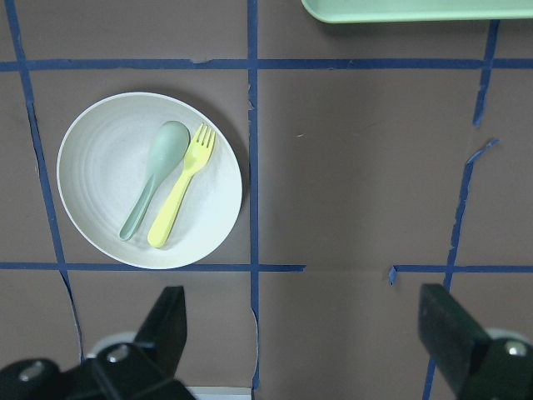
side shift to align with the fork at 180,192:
left: 12.1 centimetres
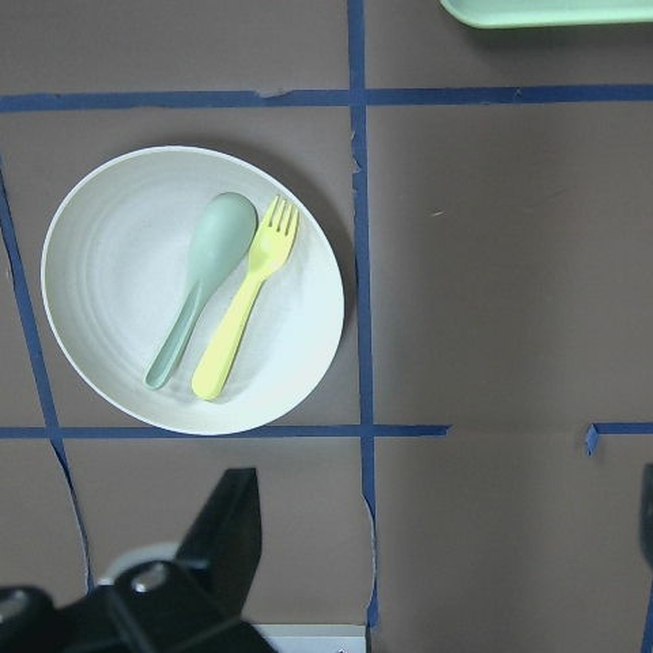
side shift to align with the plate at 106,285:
left: 22.0 centimetres
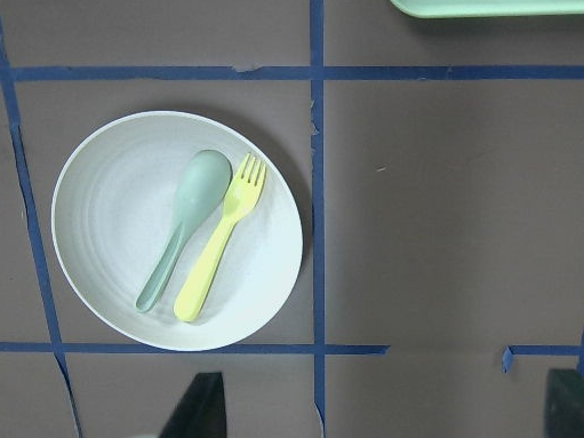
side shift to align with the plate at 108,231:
left: 21.4 centimetres
